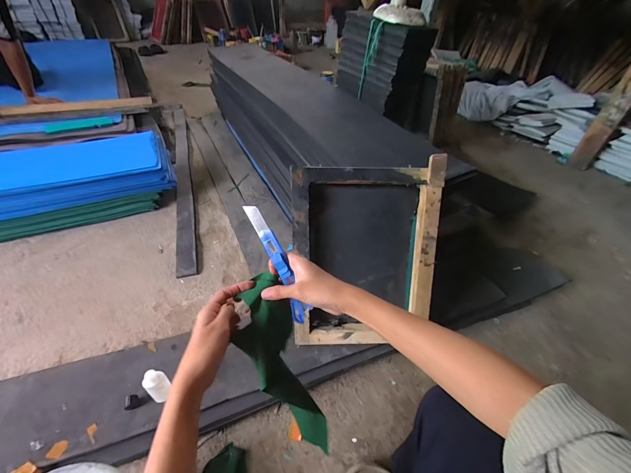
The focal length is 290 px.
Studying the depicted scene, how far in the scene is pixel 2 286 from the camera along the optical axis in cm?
84.9

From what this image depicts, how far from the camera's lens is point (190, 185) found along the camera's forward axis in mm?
1263

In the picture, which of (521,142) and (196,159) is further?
(521,142)

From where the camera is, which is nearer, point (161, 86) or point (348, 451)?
point (348, 451)

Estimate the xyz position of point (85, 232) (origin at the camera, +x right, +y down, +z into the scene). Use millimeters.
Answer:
(-818, -13, 1047)

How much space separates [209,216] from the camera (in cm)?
114.0

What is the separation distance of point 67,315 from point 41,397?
26.0 cm

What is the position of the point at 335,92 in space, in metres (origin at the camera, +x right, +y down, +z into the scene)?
(0.079, -0.560, 1.142)

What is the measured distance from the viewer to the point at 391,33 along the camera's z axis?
899 mm

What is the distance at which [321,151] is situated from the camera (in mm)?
848

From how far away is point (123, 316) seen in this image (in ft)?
2.660

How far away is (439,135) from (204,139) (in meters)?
1.298

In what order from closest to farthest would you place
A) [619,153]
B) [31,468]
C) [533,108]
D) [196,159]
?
[31,468] < [196,159] < [619,153] < [533,108]

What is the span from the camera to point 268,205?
3.830 ft

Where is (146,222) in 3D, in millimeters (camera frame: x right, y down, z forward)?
(-631, -54, 1104)

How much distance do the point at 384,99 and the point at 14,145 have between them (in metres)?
1.614

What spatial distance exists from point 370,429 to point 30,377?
2.413 feet

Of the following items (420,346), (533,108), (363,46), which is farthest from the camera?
(533,108)

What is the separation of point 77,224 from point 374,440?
1.198 metres

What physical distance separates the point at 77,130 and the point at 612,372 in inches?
91.43

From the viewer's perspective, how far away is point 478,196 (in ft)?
4.425

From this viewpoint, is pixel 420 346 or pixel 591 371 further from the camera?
pixel 591 371

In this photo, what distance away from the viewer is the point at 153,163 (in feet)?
3.542
